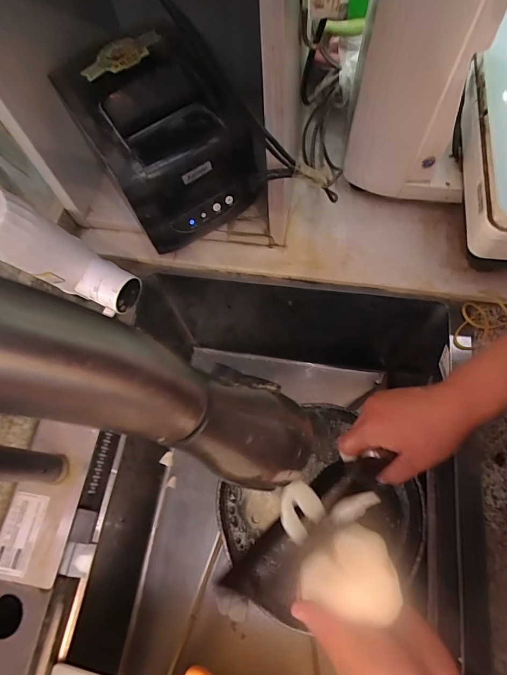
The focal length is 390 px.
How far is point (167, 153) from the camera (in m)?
0.346
